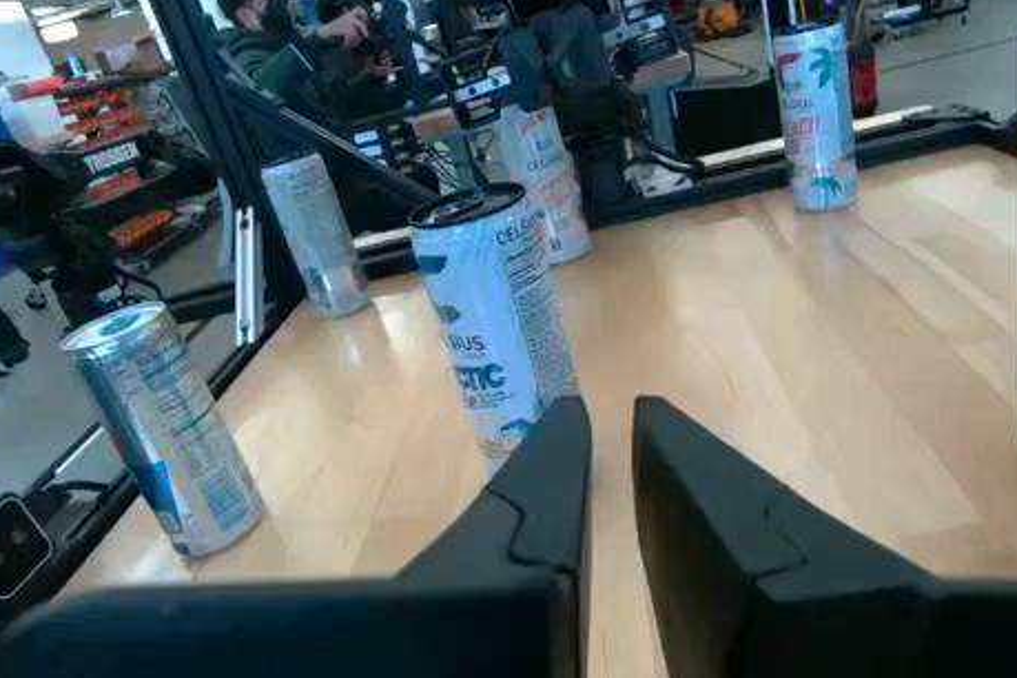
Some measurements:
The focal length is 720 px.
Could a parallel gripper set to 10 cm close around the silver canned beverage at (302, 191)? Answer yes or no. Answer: yes
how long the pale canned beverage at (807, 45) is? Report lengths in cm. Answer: 15.5 cm
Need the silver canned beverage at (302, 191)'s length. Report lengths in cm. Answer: 14.9 cm
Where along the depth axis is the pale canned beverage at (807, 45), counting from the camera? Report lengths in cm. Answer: 57.7 cm
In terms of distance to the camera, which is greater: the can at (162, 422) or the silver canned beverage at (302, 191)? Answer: the silver canned beverage
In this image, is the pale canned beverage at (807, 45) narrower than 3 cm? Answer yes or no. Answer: no
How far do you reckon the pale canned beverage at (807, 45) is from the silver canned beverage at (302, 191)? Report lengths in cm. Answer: 44.8 cm
